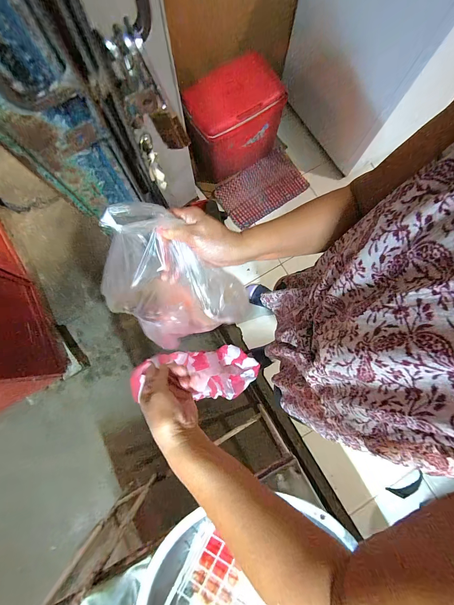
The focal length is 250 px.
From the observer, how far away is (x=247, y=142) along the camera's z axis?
1250 mm

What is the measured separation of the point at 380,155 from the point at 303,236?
55.82 inches

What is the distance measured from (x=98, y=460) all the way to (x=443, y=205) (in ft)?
5.913

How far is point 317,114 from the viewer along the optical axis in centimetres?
130.7

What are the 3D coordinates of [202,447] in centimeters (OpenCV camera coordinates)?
(-3.0, 18.0, 31.5)

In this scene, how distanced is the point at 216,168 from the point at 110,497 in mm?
1844

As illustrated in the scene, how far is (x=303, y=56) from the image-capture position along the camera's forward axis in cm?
110.8

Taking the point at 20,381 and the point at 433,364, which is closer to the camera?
the point at 433,364

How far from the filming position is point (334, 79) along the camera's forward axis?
120.0 centimetres

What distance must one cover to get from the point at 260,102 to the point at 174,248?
1122 mm

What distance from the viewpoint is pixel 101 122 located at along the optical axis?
0.856ft

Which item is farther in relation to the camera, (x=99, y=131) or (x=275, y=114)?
(x=275, y=114)

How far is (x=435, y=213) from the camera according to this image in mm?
202

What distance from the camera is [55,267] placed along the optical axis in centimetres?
132.1

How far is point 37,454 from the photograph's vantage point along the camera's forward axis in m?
1.324

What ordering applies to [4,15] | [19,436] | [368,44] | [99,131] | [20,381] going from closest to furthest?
[4,15] → [99,131] → [20,381] → [368,44] → [19,436]

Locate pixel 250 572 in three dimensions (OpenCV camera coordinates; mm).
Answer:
(23, 260, 244)

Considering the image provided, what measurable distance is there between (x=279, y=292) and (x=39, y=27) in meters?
0.483

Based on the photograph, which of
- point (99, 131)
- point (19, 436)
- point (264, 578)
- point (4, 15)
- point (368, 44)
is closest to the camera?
point (4, 15)

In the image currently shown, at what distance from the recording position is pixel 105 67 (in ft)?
0.729

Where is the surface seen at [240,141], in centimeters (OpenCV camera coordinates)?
(6.3, -77.5, 122.1)

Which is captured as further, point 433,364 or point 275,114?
point 275,114

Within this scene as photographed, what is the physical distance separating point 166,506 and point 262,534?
2.843 feet
